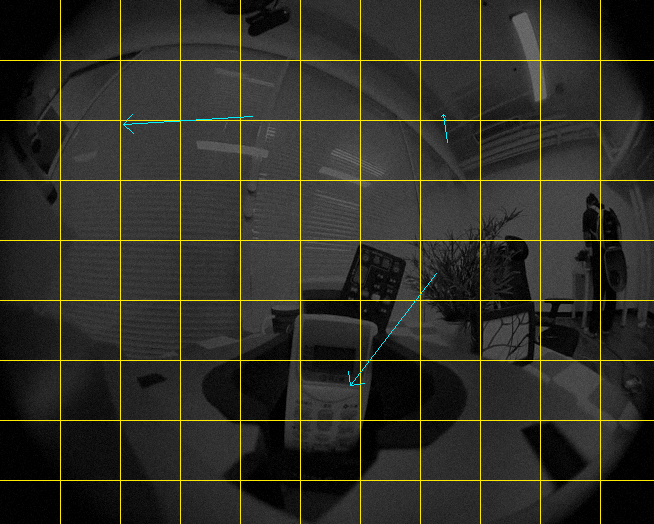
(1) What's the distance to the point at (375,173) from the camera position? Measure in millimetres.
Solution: 837 mm
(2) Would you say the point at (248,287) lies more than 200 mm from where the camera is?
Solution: Yes
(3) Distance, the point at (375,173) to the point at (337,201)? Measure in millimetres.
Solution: 375 mm
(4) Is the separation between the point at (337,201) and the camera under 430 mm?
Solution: No
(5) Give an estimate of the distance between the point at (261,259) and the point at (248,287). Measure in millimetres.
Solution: 105 mm
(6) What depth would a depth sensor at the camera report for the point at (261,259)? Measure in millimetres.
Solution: 512 mm
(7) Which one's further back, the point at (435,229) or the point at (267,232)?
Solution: The point at (435,229)
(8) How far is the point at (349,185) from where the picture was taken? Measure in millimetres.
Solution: 731 mm
